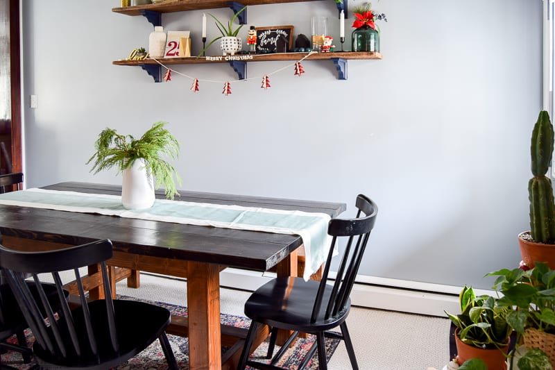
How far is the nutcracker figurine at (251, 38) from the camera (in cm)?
320.1
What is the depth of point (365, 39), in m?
2.945
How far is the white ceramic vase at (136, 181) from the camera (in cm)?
232.6
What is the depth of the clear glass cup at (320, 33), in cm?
307.6
